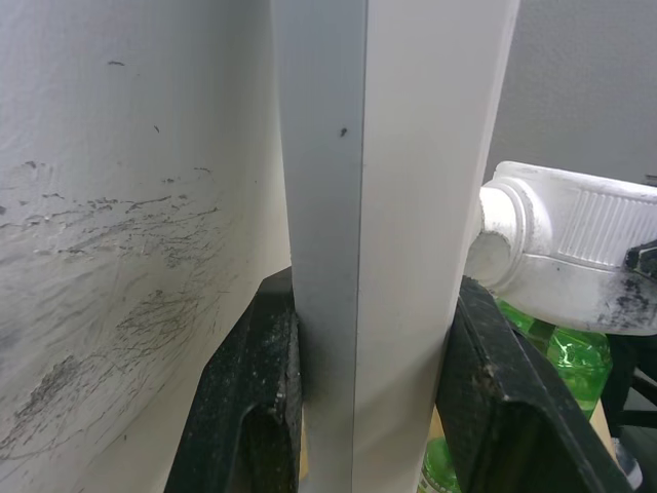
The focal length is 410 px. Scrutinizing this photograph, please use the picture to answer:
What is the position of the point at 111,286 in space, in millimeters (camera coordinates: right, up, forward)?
(-49, -9, 91)

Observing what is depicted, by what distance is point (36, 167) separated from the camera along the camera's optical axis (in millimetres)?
68

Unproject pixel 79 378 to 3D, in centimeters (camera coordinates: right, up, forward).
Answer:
(-5.6, -3.0, 9.0)

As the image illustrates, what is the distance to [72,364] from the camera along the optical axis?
8.6 cm

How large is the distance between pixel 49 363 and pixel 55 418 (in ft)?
0.049

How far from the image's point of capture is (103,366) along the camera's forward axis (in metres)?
0.096

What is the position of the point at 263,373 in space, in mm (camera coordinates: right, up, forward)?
(-10, -19, 61)

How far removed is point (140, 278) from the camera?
0.326 ft

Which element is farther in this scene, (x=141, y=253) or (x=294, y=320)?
(x=141, y=253)

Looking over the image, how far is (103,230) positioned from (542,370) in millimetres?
86

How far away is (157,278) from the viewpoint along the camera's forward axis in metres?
0.105

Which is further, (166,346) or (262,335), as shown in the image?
(166,346)

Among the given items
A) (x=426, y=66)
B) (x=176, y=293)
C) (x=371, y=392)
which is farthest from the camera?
(x=176, y=293)

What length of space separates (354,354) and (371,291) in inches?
0.51

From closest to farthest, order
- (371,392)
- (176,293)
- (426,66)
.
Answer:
(426,66), (371,392), (176,293)

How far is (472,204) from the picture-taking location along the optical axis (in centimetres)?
6.2

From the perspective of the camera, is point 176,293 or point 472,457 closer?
point 472,457

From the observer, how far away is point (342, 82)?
53 mm

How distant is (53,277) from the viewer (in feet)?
0.251

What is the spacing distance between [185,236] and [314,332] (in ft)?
0.183

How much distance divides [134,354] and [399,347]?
0.243 feet

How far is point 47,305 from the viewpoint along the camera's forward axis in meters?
0.077
